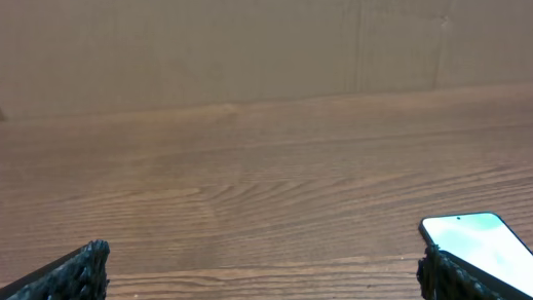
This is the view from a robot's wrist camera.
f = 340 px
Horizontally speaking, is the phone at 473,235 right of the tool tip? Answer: Yep
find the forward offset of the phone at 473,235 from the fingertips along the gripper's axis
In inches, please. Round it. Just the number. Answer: 6
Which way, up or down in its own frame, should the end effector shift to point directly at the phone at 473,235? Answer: down
